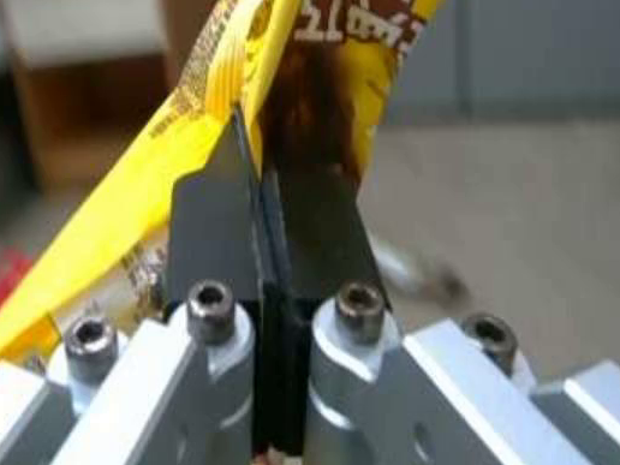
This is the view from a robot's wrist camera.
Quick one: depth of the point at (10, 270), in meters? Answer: 1.025
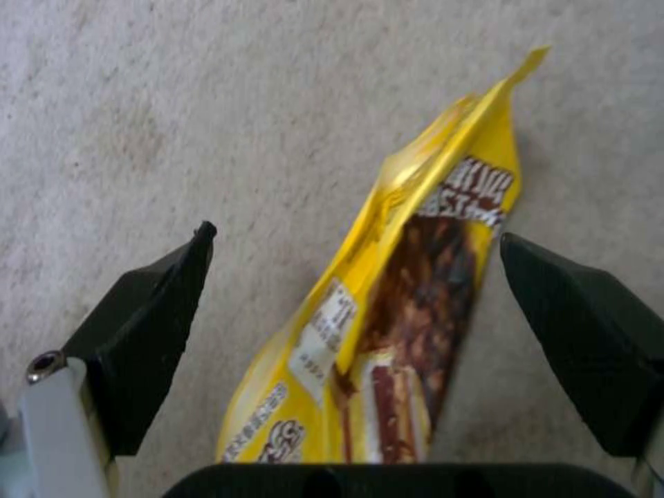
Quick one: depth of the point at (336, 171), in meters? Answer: 0.166
